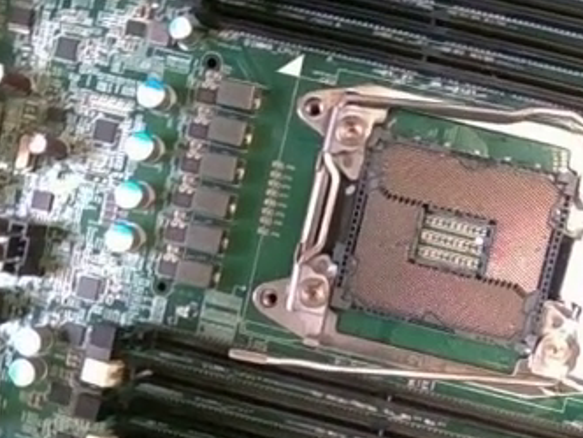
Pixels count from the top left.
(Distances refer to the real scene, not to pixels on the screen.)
how far away is the spot at (290, 238) from the spot at (561, 204) Answer: 3.1 inches
how far away is the spot at (266, 125) from the spot at (548, 197) Answer: 3.3 inches
how far away is the spot at (260, 99) from the spot at (341, 64) Answer: 1.0 inches
The spot at (341, 64) — depth? Answer: 8.1 inches
Please report the distance between the lens and the spot at (327, 203). Answer: 7.9 inches
Given 4 inches, is the spot at (290, 238) nearer the camera than that? Answer: No
What's the z-distance of the spot at (548, 197) from the camera? Answer: 7.6 inches
the depth at the spot at (260, 99)? Answer: 8.2 inches
